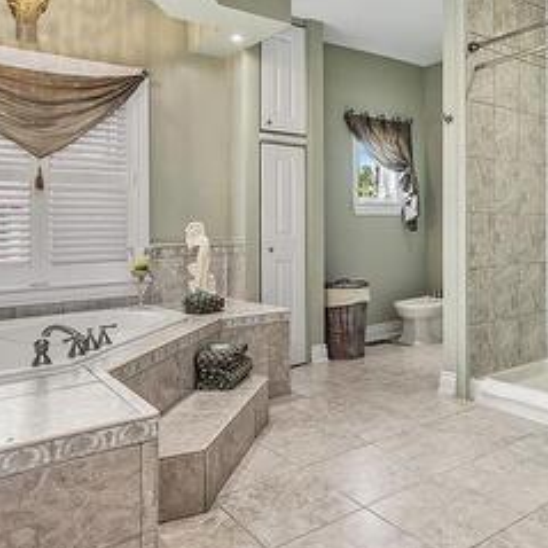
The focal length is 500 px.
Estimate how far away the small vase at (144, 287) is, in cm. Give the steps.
Opposite edges: (141, 266), (146, 303)
Physical size ≈ 26.6 cm
Apparent size = √((146 − 141)² + (303 − 266)²) = 37 px
Distance = focal length × physical size / apparent size = 500 × 26.6 / 37 = 359.5 cm
